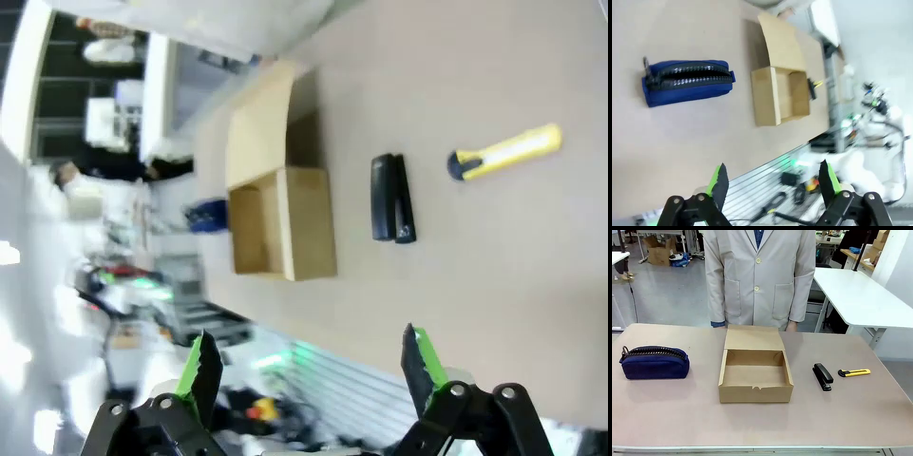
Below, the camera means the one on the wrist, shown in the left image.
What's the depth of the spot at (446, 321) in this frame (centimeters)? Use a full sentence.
The spot at (446, 321) appears at a camera distance of 40.8 centimeters.
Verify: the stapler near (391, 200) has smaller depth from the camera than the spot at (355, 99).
yes
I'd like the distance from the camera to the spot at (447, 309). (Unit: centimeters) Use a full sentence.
The spot at (447, 309) appears at a camera distance of 40.7 centimeters.
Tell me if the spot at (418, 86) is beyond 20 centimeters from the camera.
yes
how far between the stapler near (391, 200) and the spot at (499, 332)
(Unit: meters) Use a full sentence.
The segment joining the stapler near (391, 200) and the spot at (499, 332) has a length of 0.212 meters.
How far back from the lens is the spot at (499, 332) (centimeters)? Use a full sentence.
Measured from the camera, the spot at (499, 332) is 34.6 centimeters away.
